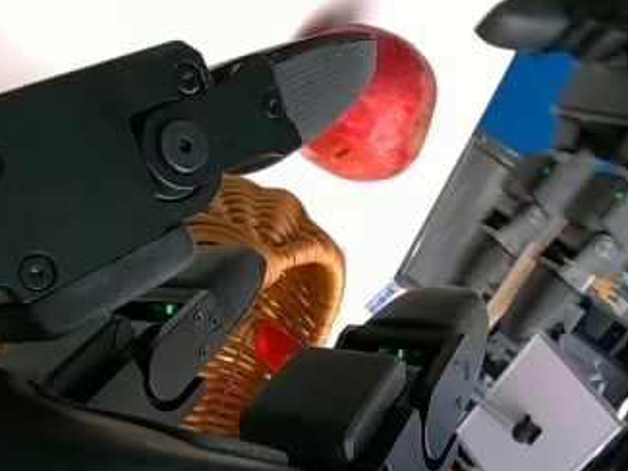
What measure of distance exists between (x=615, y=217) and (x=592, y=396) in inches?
53.29

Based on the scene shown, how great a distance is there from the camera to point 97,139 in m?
0.088

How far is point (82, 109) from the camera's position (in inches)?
3.42

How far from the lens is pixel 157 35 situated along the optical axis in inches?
11.26

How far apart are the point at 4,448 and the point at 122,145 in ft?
0.123

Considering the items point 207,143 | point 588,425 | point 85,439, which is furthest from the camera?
point 588,425

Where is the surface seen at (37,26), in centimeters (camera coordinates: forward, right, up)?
(23.7, -8.4, 6.3)

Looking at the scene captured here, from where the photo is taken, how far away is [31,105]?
0.273 feet

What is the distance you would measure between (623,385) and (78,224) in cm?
546.2

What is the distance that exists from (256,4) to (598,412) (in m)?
1.442

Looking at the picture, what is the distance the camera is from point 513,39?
31.5 cm

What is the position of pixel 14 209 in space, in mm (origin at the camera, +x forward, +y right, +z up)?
(82, -32, 3)

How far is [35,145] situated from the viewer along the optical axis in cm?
8.3

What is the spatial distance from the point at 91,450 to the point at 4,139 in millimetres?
34

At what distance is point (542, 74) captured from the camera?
120.0cm

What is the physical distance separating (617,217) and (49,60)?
0.232 m

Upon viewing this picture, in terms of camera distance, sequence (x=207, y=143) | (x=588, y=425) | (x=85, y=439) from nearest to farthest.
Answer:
(x=85, y=439) < (x=207, y=143) < (x=588, y=425)

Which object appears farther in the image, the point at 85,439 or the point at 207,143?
the point at 207,143

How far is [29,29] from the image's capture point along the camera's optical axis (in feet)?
0.772

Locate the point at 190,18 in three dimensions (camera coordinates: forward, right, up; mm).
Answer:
(296, -47, 82)

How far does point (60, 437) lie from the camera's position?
0.232 ft
